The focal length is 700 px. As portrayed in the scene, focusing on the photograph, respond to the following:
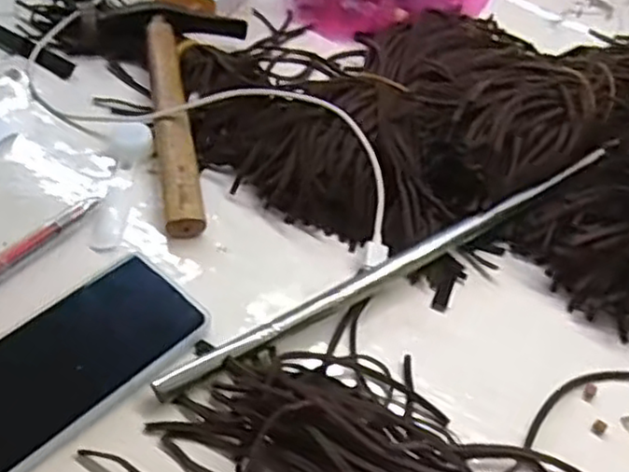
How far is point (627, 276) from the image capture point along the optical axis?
17.03 inches

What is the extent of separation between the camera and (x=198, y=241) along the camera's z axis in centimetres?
45.6

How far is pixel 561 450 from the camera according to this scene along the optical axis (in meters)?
0.37

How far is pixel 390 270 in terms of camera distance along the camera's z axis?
432 mm

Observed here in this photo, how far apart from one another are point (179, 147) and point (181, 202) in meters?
0.06

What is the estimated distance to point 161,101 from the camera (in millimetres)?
522

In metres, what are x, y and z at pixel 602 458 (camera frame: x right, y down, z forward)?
(0.153, 0.119, 0.375)

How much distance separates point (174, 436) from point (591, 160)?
0.34 metres

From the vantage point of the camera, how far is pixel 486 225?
18.28 inches

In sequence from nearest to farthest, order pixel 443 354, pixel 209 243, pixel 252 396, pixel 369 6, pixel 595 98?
pixel 252 396 < pixel 443 354 < pixel 209 243 < pixel 595 98 < pixel 369 6

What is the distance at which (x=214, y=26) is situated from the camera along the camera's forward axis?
1.974 feet

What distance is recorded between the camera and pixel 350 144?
470 millimetres

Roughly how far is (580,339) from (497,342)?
51mm

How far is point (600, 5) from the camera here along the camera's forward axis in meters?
0.65

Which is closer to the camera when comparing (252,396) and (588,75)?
(252,396)

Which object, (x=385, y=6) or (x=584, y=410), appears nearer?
(x=584, y=410)

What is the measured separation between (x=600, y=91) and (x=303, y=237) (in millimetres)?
234

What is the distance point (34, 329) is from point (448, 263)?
0.26m

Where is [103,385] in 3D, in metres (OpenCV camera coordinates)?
(-0.114, 0.081, 0.368)

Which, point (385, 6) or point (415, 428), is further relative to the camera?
point (385, 6)

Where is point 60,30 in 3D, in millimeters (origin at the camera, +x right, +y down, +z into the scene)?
(-209, -168, 573)

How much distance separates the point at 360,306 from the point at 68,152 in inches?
10.11

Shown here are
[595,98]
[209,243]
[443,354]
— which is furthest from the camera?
[595,98]
